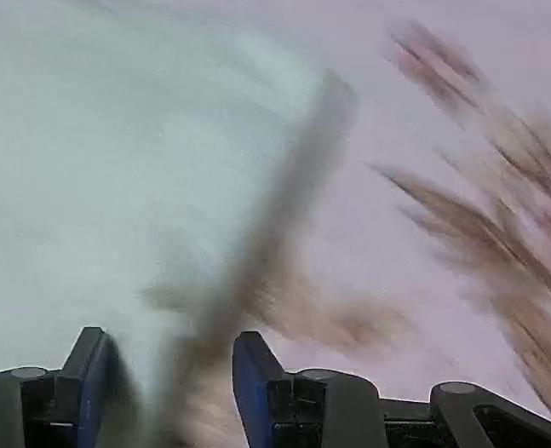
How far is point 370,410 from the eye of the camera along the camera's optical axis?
0.299 ft

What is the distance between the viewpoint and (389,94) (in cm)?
24.4

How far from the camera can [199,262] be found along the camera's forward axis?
14.4 cm

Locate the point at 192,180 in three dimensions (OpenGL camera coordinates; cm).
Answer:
(-2.1, 1.1, -15.7)

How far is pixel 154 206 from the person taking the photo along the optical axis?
0.152 metres

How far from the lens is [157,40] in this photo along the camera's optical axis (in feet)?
0.653

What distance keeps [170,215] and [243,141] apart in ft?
0.103

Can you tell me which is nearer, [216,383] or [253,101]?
[216,383]

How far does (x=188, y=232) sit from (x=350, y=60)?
0.456ft

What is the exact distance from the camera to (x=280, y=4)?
276 millimetres

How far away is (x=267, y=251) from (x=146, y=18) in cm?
9.7

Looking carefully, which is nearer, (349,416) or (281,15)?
(349,416)

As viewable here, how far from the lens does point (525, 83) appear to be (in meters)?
0.266

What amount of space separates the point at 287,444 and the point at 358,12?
22.6 cm

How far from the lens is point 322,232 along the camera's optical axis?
19.4 cm

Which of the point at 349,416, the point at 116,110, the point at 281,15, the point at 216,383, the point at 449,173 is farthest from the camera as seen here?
the point at 281,15

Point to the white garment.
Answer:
[71, 150]

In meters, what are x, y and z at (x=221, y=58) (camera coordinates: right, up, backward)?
(-0.016, 0.053, -0.197)
